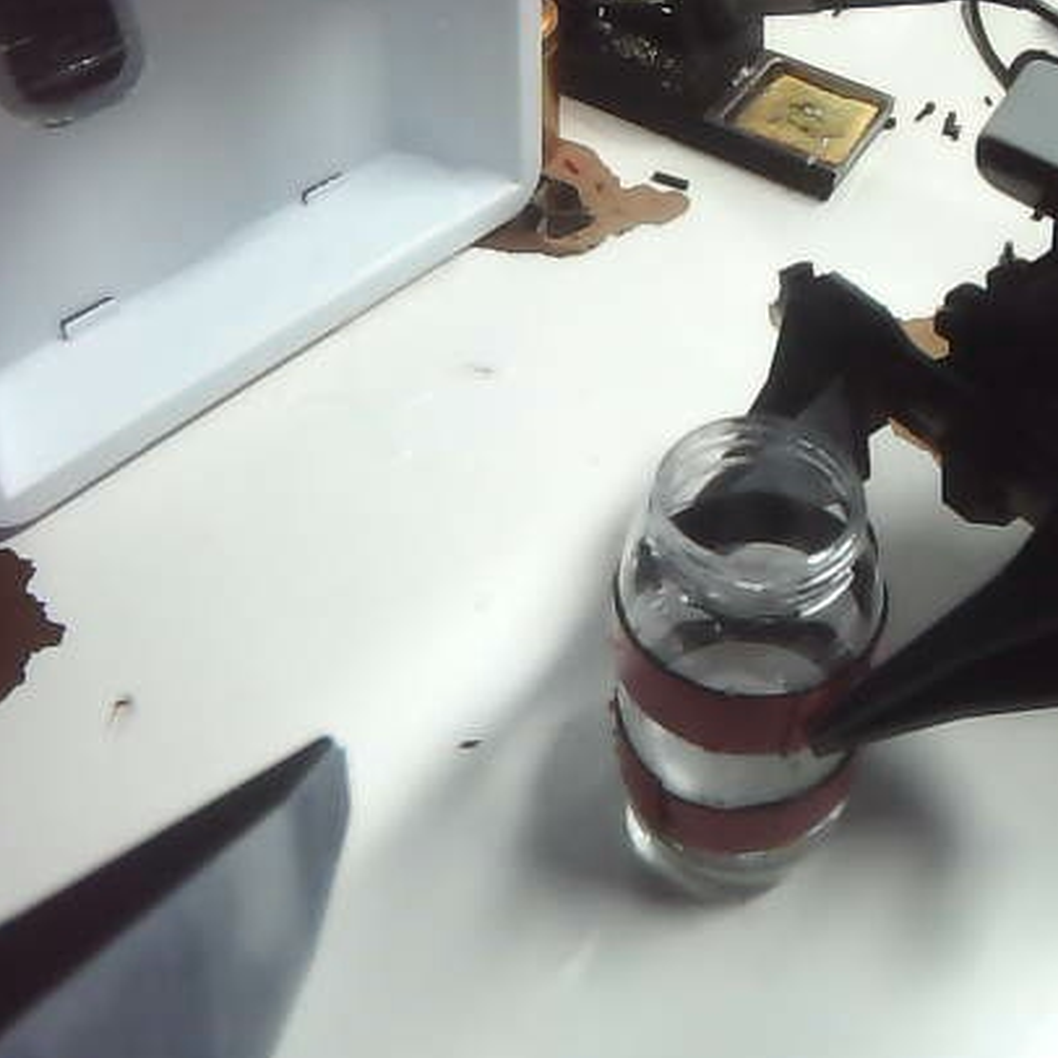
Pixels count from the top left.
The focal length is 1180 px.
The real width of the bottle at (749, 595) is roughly 5.3 centimeters.
